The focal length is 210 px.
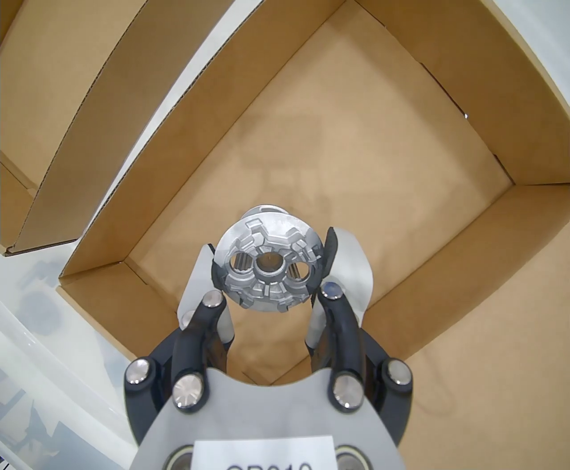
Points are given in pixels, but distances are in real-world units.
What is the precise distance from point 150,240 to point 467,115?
11.97 inches

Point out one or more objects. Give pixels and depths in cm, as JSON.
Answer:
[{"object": "round metal hub", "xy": [266, 271], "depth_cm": 11.1}]

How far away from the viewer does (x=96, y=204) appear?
19.6 cm

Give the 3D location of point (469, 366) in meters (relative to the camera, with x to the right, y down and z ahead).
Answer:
(0.121, 0.085, 0.128)

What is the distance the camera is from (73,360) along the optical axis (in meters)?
0.251

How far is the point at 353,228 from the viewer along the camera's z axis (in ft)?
0.614

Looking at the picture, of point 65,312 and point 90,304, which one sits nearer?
point 90,304

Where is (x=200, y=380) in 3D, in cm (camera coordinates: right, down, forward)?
(-2.2, 4.1, 5.8)

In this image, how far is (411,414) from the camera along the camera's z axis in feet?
0.450

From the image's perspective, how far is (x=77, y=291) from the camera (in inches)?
6.06

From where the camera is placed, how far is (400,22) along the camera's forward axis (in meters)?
0.147

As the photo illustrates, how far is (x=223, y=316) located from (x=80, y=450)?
1.486ft

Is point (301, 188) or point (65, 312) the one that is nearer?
point (301, 188)

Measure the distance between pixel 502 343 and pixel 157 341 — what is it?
249 mm

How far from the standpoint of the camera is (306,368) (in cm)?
20.8

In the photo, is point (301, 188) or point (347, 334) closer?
point (347, 334)

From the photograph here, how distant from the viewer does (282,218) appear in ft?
0.348

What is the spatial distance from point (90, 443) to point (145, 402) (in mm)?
410
